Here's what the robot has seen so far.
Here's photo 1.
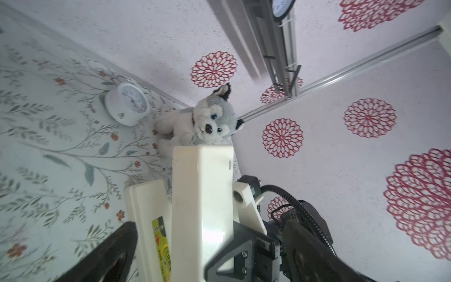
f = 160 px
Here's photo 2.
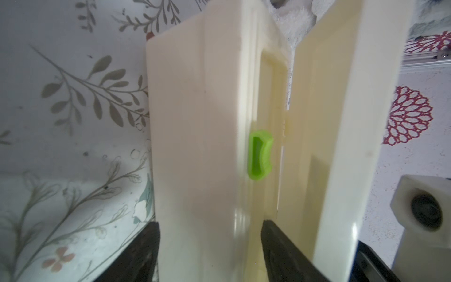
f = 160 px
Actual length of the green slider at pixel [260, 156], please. Approximately 2.5 cm
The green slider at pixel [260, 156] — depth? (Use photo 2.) Approximately 8.1 cm
